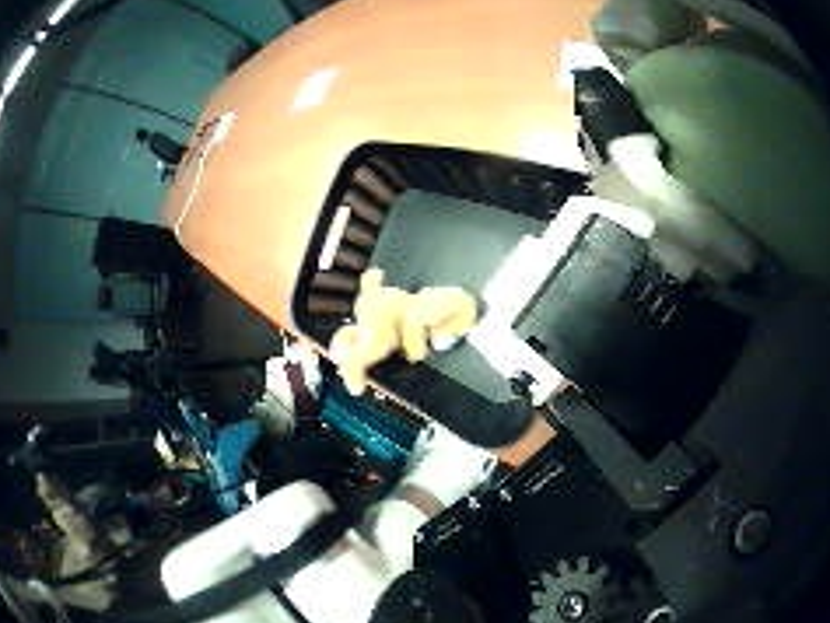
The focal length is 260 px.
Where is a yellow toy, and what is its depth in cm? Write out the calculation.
Pixel: (397, 323)
Endpoints: (326, 352), (442, 288)
Size in pixels = sqrt((442 - 326)**2 + (352 - 288)**2) = 132 px
True size ~ 16.9 cm
Distance = focal length * true size / size in pixels = 260 * 16.9 / 132 = 33.3 cm
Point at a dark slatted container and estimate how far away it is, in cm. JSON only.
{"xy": [425, 239], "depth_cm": 43.3}
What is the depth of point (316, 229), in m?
0.377
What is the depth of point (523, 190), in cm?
28.6
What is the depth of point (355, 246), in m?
0.449
